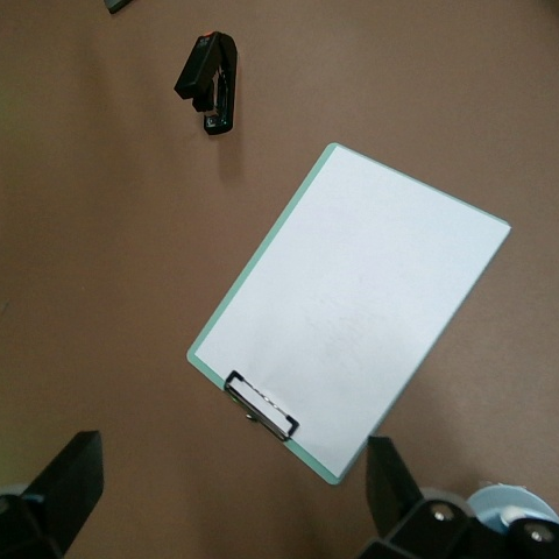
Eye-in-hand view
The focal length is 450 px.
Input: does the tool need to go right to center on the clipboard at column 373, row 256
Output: Yes.
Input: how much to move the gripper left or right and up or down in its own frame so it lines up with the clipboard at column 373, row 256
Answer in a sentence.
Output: Go 125 mm to the right and 49 mm up.
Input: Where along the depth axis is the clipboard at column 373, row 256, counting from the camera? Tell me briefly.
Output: 480 mm.
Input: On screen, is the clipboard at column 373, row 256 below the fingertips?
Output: No.
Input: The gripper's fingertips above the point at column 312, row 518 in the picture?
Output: Yes.
